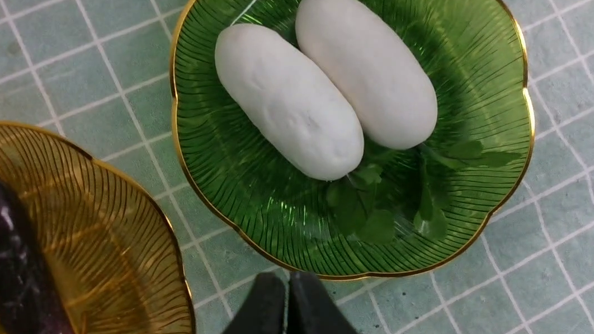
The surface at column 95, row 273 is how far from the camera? The estimated depth of the surface at column 95, row 273 from the camera is 33.3 cm.
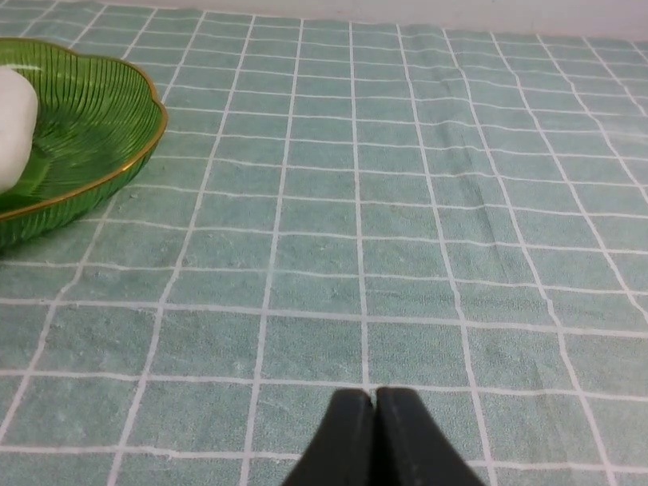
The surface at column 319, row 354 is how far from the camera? The estimated depth of the surface at column 319, row 354 from the camera is 33.6 cm.
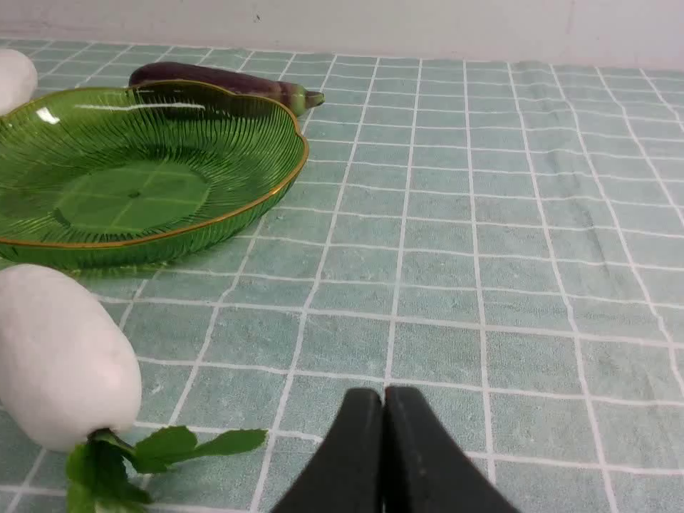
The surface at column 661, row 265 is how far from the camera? The estimated depth of the surface at column 661, row 265 from the camera is 40.6 cm.
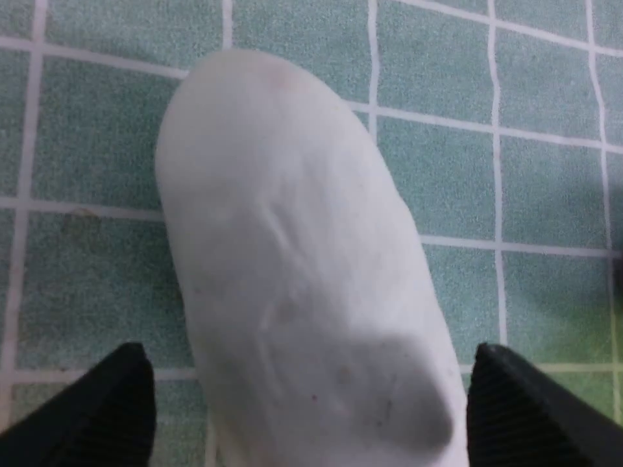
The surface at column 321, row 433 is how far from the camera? The estimated depth of the surface at column 321, row 433 from the camera is 11.1 cm.
